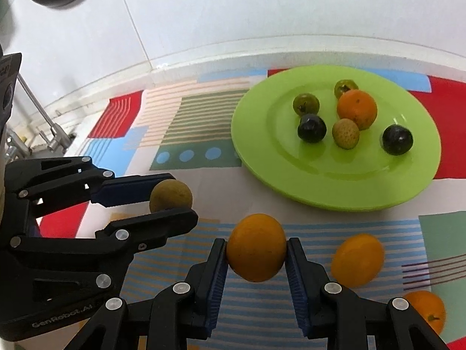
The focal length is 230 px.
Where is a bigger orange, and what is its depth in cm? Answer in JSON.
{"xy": [256, 248], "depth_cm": 10.5}
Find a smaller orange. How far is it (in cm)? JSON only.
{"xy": [355, 105], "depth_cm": 19.6}
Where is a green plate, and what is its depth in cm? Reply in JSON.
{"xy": [326, 176], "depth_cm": 18.7}
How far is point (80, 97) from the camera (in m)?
0.352
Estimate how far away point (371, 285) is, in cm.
13.6
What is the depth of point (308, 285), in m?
0.080
